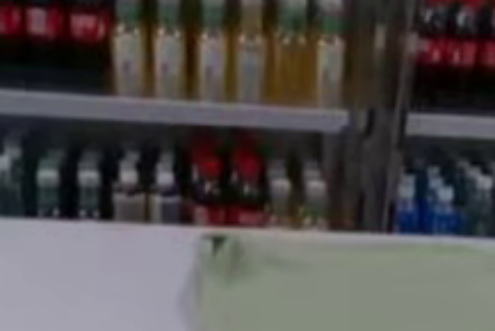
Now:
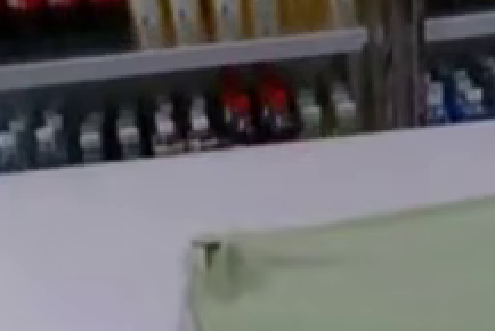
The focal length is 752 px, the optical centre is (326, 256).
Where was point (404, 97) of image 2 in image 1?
[376, 185]
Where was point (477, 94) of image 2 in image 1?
[448, 194]
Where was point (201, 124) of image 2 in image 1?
[166, 179]
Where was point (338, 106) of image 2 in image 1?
[308, 183]
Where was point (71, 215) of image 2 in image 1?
[9, 274]
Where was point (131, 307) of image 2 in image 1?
out of view
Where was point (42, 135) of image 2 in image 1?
out of view
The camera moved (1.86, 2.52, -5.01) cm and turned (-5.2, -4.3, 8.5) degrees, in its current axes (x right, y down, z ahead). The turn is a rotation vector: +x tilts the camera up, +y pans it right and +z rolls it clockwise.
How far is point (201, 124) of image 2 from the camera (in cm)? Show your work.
Match in image 1: (166, 179)
Lens distortion: small
Corrected for the turn = (166, 179) rotated by (5.2, 4.3, -8.5) degrees = (208, 131)
Disparity in x = 208 - 201 = 7 px, too small to triangulate
Depth ≈ 146.9 cm
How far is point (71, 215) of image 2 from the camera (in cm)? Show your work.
Match in image 1: (9, 274)
Lens distortion: small
Corrected for the turn = (9, 274) rotated by (5.2, 4.3, -8.5) degrees = (75, 248)
Disparity in y = 248 - 215 = 33 px
Pixels from centre = 248 - 256 = -8 px
Depth = (focal length × move down - pixels from centre × move ahead) / disparity = (752 × 2.52 - (-8) × (-5.01)) / 33 = (1895.04 - 40.08) / 33 = 1854.96 / 33 = 56.2 cm
